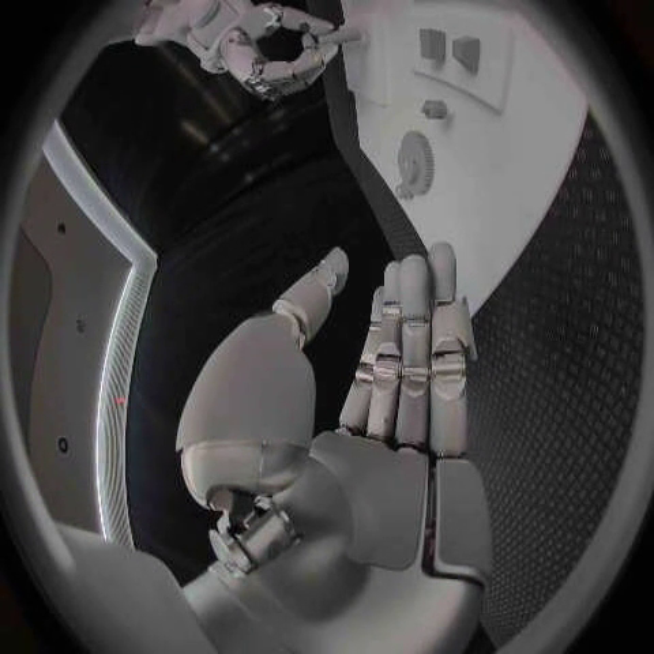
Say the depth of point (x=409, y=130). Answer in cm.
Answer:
16.3 centimetres.
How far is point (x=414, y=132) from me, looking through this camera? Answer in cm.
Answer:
15.2 centimetres.
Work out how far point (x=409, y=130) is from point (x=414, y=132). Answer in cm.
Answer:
1.8 centimetres.
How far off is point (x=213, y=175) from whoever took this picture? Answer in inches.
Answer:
37.0 inches.
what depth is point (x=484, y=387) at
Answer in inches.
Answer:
6.4 inches.
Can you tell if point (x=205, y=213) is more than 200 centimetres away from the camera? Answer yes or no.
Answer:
No.
